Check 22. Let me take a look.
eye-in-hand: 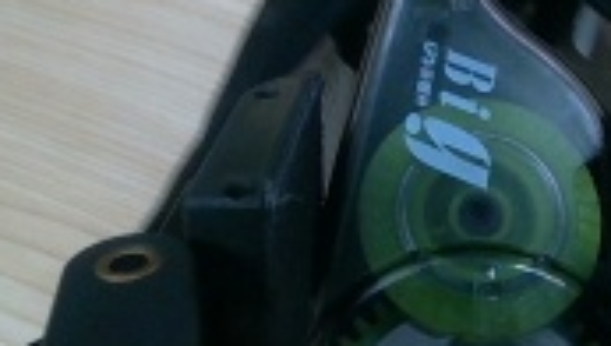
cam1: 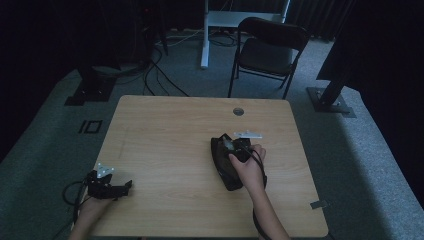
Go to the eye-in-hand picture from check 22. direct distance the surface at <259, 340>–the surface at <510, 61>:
0.046 m.
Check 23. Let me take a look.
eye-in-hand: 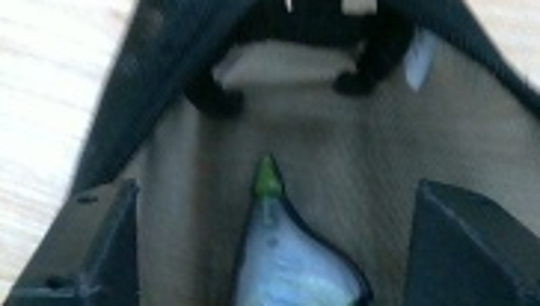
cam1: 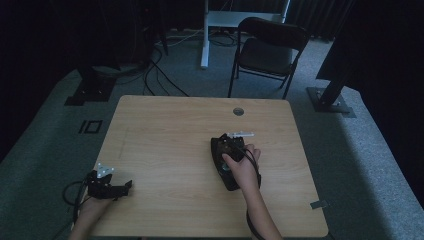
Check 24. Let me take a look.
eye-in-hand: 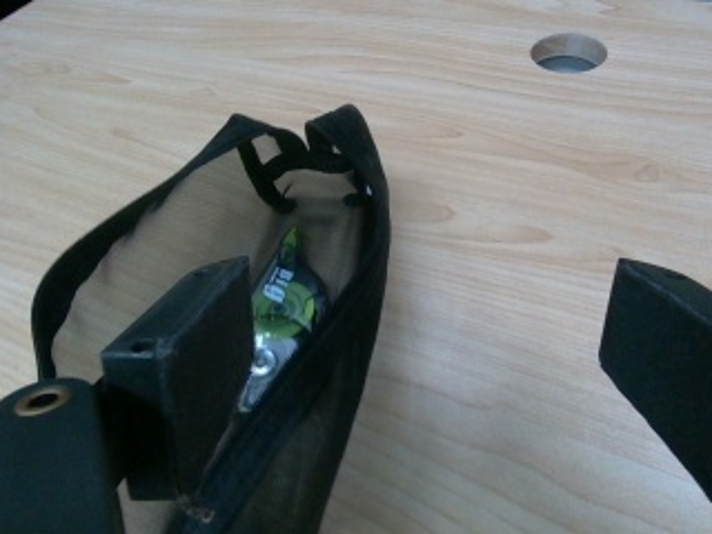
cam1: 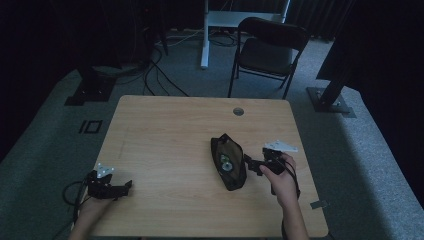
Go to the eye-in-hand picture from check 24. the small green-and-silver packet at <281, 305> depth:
0.221 m.
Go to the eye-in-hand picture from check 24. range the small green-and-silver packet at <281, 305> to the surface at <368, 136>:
0.085 m.
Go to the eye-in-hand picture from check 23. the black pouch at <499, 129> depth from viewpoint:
0.198 m.
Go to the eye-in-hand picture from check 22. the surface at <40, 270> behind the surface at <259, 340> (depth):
0.142 m.
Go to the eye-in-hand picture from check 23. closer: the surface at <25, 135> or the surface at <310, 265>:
The surface at <310, 265>.
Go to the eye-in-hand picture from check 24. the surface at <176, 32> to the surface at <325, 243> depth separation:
0.181 m.
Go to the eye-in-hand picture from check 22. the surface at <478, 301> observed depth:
0.085 m.
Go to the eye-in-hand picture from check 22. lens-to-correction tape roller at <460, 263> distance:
0.087 m.
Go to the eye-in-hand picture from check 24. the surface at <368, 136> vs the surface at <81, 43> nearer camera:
The surface at <368, 136>.
